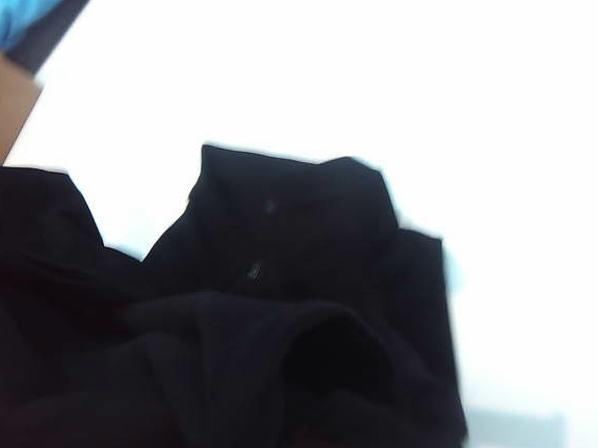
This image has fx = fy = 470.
Distance of pixel (173, 86) relative to pixel (494, 64) (cm)? Round it. Number only. 35
What's the distance to pixel (205, 10) from the camera position (cm)? Round it. Number only. 56
Distance from pixel (205, 10) to pixel (389, 48) (cm)? Round it. Number only. 27
Check whether the distance from the camera to pixel (494, 64) is below 60 cm. Return a boolean. true
For this image, determine the depth of pixel (424, 76). Use cm. Round it. Number only. 36
